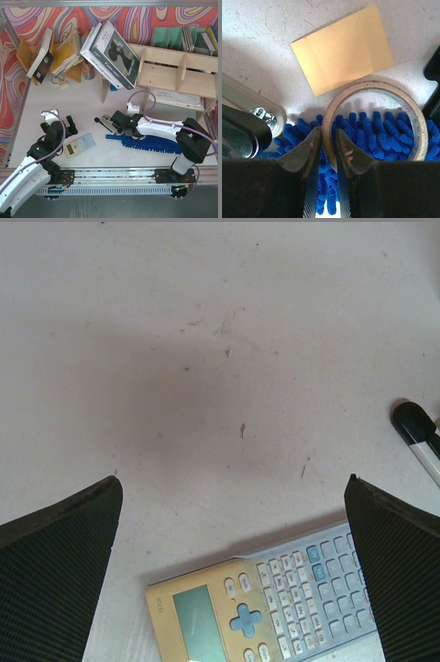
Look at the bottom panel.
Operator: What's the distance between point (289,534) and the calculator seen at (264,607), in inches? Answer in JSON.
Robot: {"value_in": 2.1}
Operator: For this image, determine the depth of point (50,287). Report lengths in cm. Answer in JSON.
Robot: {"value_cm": 27.7}
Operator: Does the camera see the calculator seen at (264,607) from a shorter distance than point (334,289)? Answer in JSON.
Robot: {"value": true}
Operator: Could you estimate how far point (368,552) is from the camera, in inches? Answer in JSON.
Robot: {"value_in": 4.8}
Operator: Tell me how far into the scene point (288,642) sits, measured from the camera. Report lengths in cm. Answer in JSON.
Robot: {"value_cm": 23.7}
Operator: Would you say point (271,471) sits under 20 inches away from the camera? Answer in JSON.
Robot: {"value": true}
